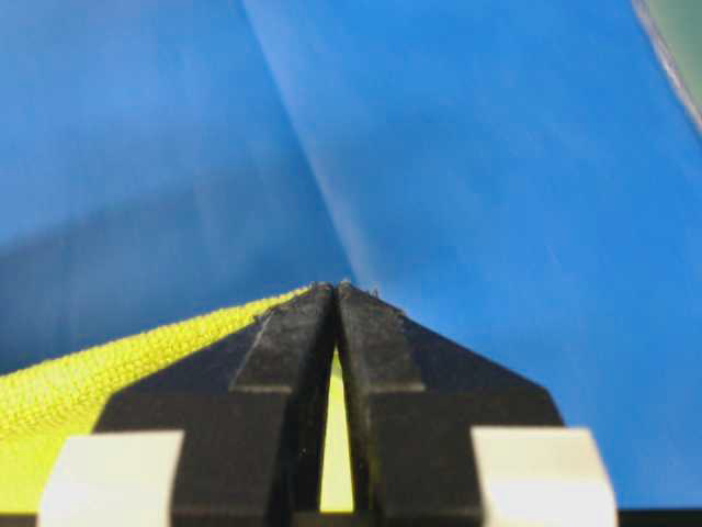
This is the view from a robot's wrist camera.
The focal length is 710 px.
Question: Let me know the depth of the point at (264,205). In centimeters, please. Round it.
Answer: 28

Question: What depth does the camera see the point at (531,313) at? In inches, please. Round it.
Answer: 11

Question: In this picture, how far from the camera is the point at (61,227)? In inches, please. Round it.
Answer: 10

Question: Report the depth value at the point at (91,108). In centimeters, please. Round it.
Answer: 27

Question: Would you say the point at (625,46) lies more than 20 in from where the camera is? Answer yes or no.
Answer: No

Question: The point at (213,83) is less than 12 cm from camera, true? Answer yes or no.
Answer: No

